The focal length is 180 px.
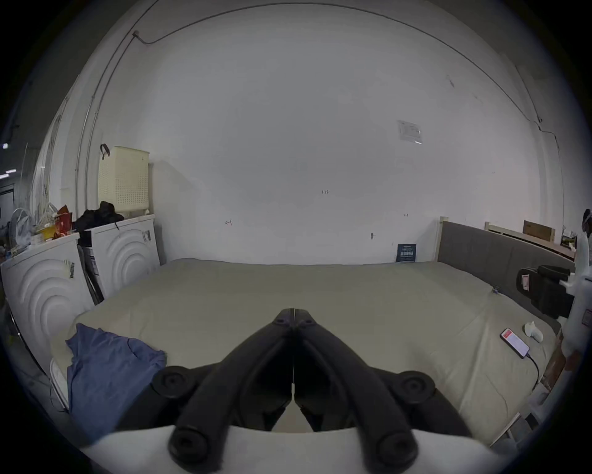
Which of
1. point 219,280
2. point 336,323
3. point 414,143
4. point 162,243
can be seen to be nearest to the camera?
point 336,323

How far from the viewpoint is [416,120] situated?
94.2 cm

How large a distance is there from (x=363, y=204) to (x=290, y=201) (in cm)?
48.0

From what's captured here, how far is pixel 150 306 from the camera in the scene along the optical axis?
52.8 centimetres

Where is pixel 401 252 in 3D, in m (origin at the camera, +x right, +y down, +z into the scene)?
(0.781, 0.111, 1.146)

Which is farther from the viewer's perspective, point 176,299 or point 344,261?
point 344,261

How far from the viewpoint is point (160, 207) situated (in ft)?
3.591

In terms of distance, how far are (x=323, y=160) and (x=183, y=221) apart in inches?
42.16

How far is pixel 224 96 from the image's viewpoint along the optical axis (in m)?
0.930

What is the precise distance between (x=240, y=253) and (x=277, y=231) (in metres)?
0.299

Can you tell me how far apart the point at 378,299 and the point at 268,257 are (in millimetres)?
744

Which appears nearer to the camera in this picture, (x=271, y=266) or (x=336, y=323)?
(x=336, y=323)

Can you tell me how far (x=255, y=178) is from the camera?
1.061 meters

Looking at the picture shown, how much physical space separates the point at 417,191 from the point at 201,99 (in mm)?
1773

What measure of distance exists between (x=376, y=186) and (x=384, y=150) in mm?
275

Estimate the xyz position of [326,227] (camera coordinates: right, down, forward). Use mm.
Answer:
(191, -65, 1119)

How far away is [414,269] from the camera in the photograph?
36.95 inches

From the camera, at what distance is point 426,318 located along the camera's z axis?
1.602 ft

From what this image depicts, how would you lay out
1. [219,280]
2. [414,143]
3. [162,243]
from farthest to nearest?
[162,243] → [414,143] → [219,280]

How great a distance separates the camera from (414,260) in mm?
1156

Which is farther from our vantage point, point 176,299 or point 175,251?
point 175,251

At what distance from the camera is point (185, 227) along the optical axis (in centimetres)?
112.6

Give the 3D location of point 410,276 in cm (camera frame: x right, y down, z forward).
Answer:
(65.1, 22.1, 84.6)
